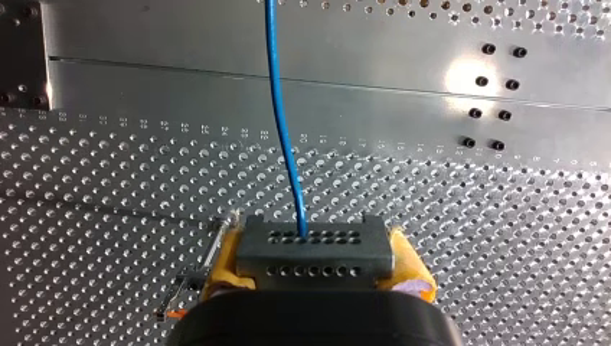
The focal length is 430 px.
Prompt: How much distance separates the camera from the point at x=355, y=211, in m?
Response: 0.465 m

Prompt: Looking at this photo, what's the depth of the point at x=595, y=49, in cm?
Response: 41.4 cm

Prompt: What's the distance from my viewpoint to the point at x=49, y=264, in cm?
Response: 48.1 cm

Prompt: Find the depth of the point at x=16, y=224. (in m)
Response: 0.466 m

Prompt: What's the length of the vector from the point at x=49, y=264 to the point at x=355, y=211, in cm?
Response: 34.1 cm

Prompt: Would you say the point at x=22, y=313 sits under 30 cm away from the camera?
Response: nope

